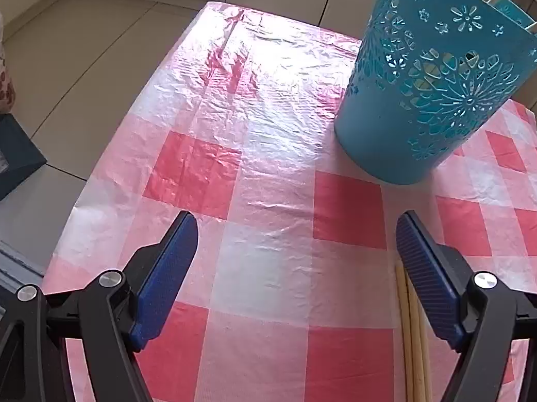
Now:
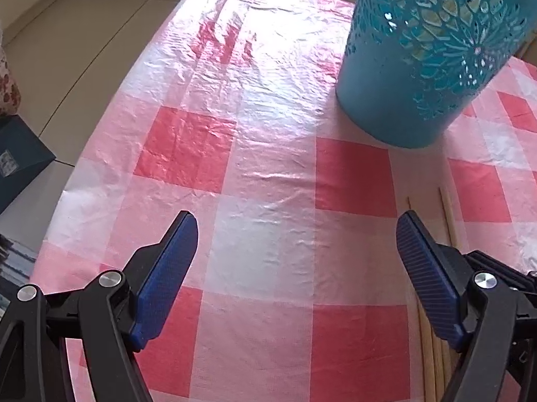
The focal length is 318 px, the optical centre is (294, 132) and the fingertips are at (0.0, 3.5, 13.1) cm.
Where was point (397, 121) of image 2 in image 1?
[391, 159]
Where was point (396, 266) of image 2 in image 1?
[385, 293]
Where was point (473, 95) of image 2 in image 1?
[463, 139]
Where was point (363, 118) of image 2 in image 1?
[360, 155]
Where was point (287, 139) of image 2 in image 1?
[288, 171]
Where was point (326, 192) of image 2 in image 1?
[323, 223]
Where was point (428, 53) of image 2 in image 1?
[426, 102]
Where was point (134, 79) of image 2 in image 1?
[145, 101]
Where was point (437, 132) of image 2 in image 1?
[427, 170]
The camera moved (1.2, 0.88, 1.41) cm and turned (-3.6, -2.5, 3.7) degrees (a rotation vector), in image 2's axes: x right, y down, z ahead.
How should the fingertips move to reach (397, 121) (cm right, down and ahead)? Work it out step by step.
Match in image 1: (391, 159)
Lens distortion: too large to triangulate
Depth ≈ 21.1 cm
Right of the camera ≈ 7.1 cm
Down from the camera ≈ -0.7 cm
From the fingertips = (right, down, depth) - fingertips = (7.1, -0.7, 21.1) - (0.0, 3.5, 13.1) = (7.1, -4.2, 8.0) cm
Would closing now pinch that exact spot? no
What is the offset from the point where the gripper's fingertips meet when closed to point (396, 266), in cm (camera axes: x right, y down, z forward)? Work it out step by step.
Match in image 1: (385, 293)
Lens distortion: too large to triangulate
Depth ≈ 16.6 cm
Right of the camera ≈ 5.9 cm
Down from the camera ≈ 7.8 cm
From the fingertips = (right, down, depth) - fingertips = (5.9, 7.8, 16.6) - (0.0, 3.5, 13.1) = (5.9, 4.3, 3.5) cm
Would closing now pinch that exact spot? no
